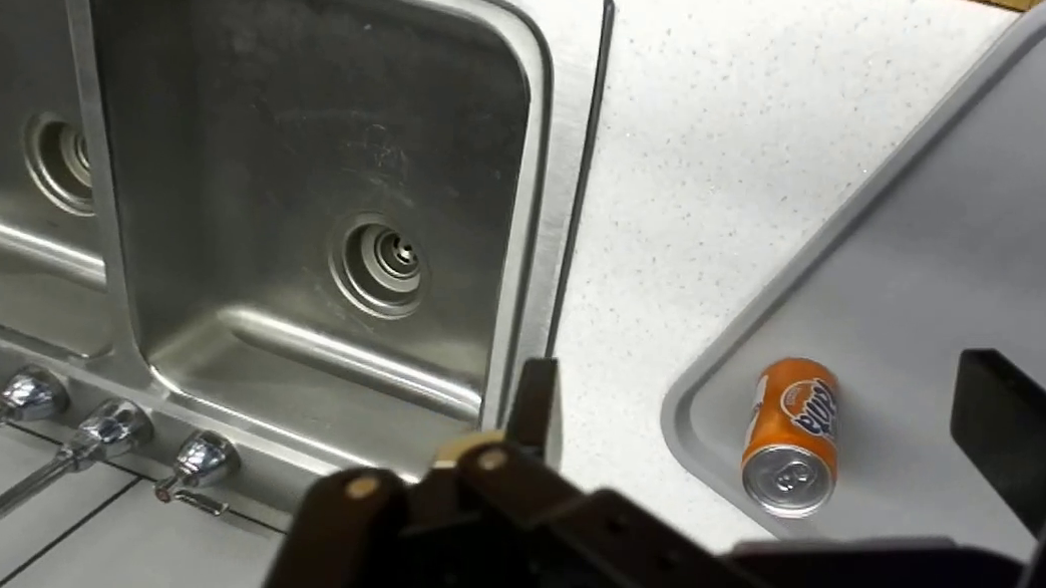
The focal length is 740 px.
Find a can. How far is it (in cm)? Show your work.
Pixel: (789, 456)
Edges: (748, 437), (836, 438)
Span in pixels = √((836 - 748)² + (438 - 437)²) = 88 px
Actual span ≈ 5.4 cm
Distance = focal length · actual span / span in pixels = 740 · 5.4 / 88 = 45.4 cm
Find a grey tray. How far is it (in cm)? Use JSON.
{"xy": [1043, 237], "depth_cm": 44.8}
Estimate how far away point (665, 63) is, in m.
0.462
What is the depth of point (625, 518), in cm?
9.4
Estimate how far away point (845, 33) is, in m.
0.429
